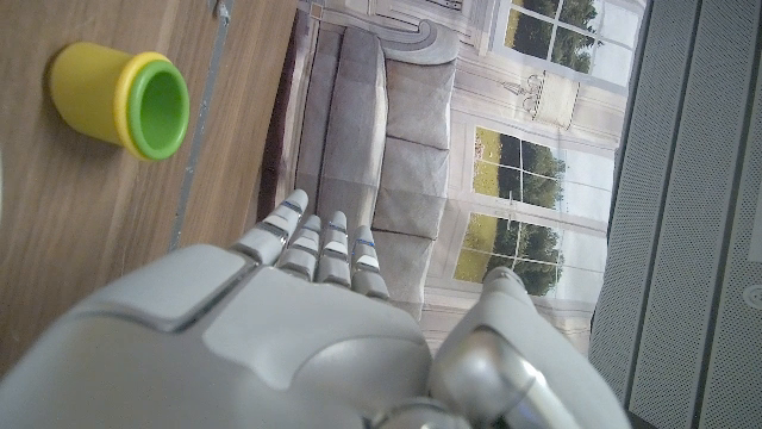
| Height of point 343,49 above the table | 0.103 m |
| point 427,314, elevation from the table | 0.420 m |
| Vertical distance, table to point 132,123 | 0.042 m |
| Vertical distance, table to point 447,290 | 0.462 m |
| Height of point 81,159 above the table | 0.000 m |
